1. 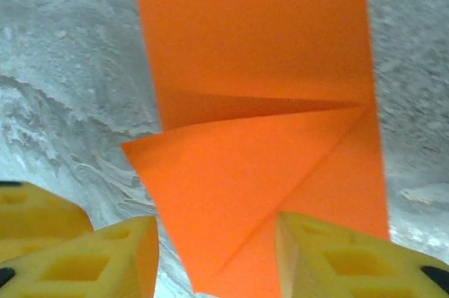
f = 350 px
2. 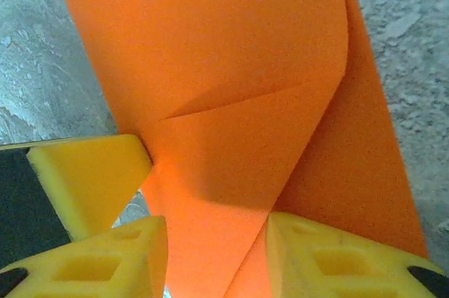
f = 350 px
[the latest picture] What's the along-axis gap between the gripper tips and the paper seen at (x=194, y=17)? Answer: Around 2.2 cm to go.
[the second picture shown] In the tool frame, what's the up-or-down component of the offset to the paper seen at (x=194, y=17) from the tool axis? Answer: Around 5.2 cm up, I think.
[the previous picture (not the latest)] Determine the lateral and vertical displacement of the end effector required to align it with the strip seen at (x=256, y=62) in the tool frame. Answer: 1.5 cm to the right and 2.9 cm up.
